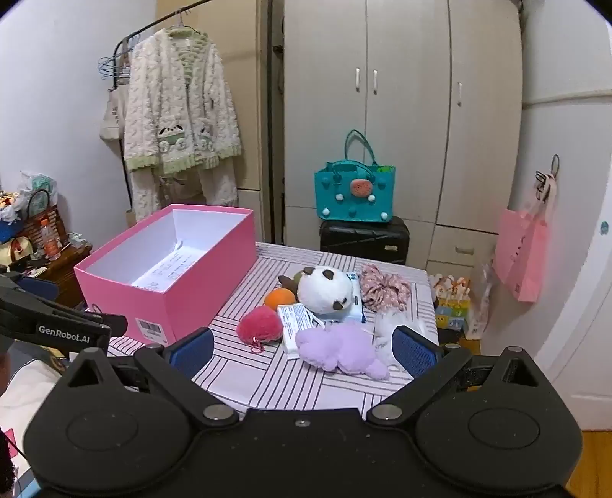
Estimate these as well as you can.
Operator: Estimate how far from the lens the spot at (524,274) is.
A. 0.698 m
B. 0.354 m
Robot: A.
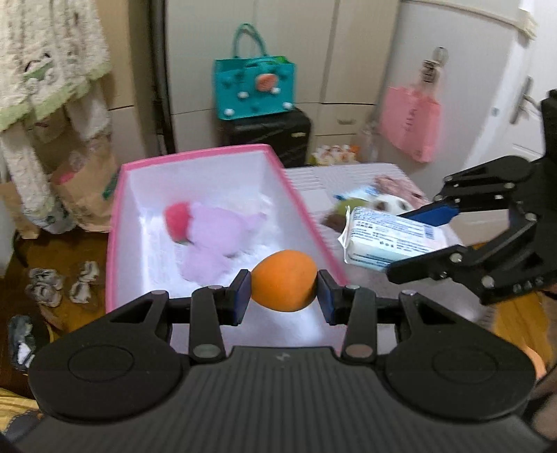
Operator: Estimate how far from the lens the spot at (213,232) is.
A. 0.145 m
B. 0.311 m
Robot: B.
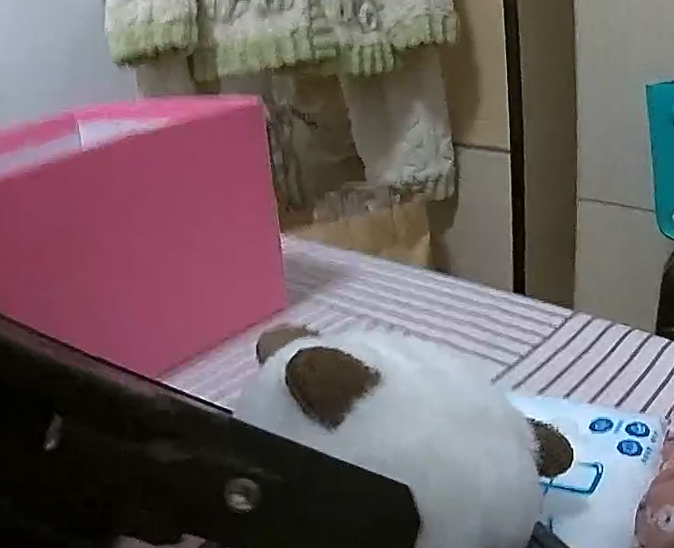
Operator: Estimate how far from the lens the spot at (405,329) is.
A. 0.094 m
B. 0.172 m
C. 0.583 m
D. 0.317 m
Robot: D.
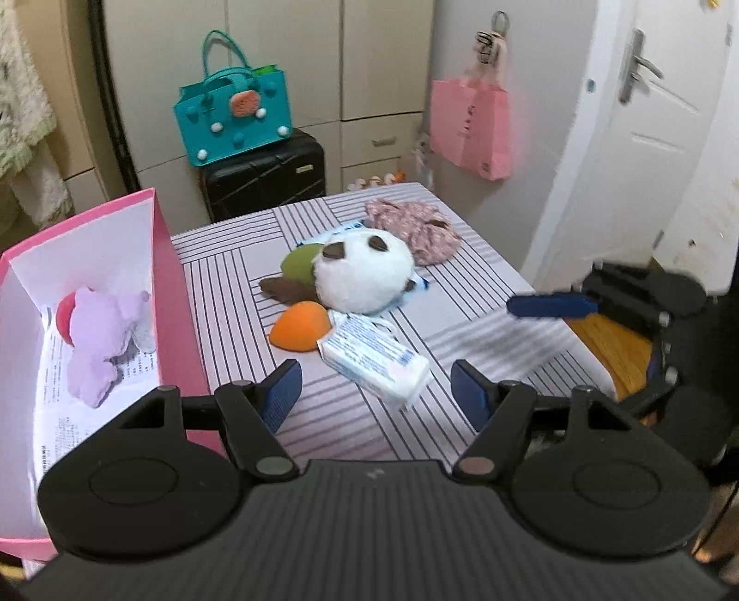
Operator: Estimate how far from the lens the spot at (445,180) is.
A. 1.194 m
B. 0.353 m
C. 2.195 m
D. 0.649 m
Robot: A.
